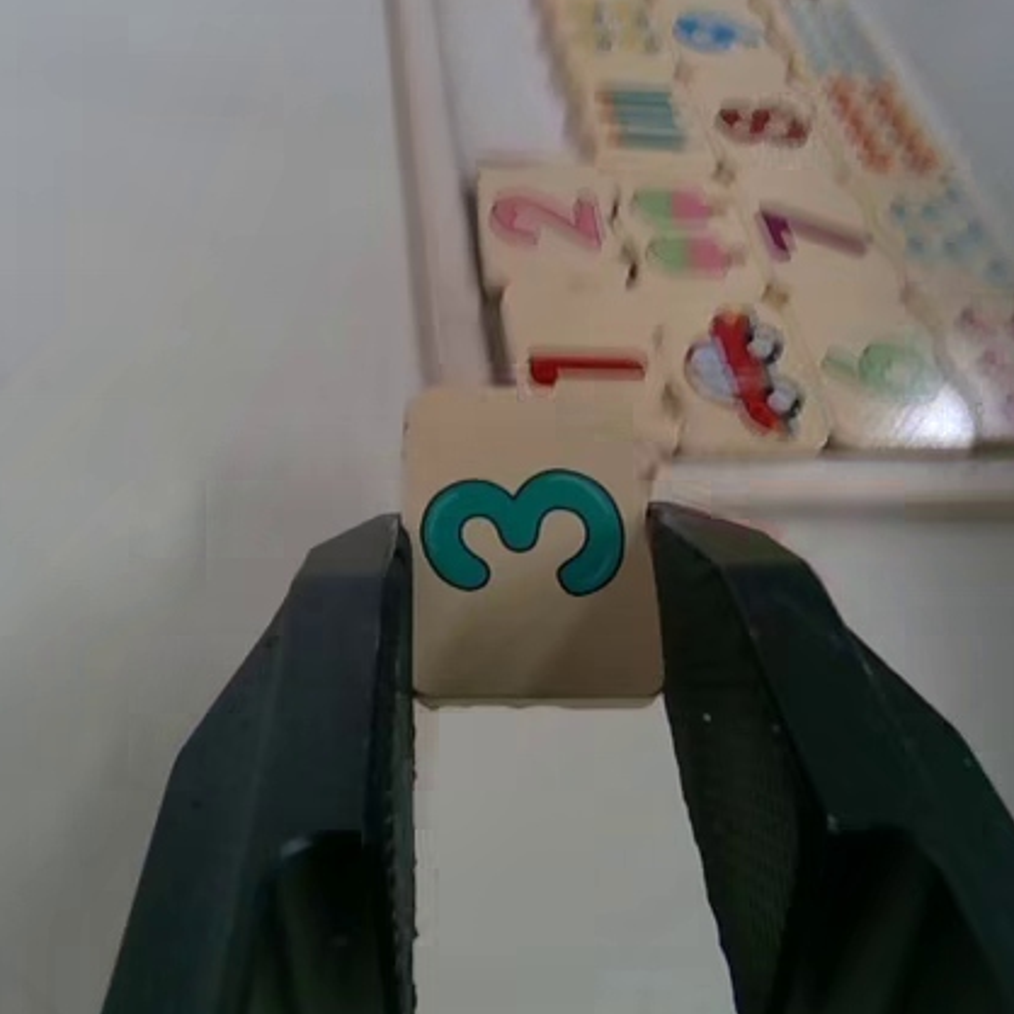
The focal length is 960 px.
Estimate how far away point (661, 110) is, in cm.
21.3
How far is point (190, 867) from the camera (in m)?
0.06
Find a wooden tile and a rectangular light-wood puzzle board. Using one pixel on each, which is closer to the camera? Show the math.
Wooden tile: pixel (527, 491), depth ≈ 9.9 cm
Rectangular light-wood puzzle board: pixel (695, 209), depth ≈ 19.2 cm
Comparison: 9.9 < 19.2
Closer to the camera: wooden tile
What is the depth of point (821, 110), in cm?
22.1
